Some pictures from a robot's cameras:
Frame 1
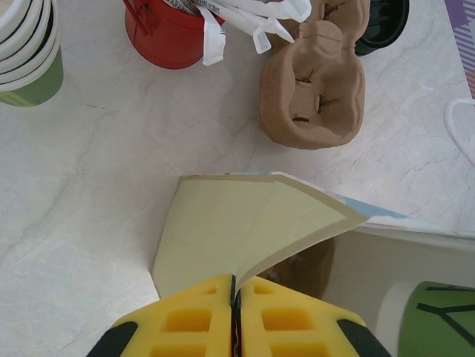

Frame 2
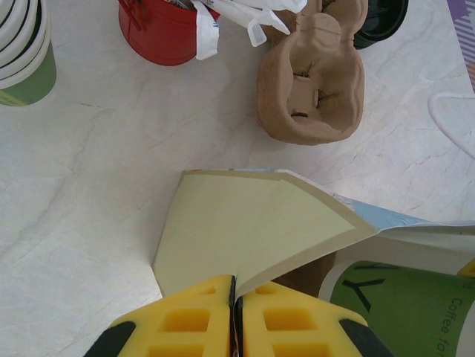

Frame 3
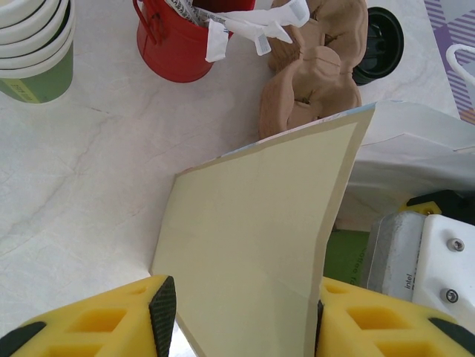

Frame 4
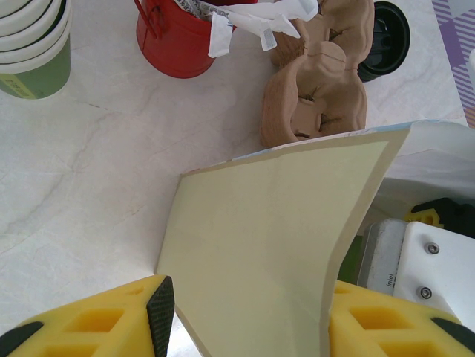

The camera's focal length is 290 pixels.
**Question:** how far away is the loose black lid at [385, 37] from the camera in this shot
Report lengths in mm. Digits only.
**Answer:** 392

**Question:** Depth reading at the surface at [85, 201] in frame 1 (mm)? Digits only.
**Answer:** 290

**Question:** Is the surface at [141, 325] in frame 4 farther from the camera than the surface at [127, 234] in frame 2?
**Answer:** no

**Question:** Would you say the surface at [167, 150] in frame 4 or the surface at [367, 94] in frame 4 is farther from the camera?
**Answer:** surface at [367, 94] in frame 4

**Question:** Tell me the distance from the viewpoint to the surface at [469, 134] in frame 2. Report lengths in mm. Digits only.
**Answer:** 519

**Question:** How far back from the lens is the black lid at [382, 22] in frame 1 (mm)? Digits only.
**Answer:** 382

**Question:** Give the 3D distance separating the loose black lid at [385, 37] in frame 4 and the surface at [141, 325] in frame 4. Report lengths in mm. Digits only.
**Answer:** 458

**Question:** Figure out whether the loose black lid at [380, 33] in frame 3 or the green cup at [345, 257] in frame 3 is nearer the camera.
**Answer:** green cup

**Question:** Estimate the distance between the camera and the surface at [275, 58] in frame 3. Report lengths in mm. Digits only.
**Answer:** 341

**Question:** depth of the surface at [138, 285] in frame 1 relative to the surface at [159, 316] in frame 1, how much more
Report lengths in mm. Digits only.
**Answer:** 245

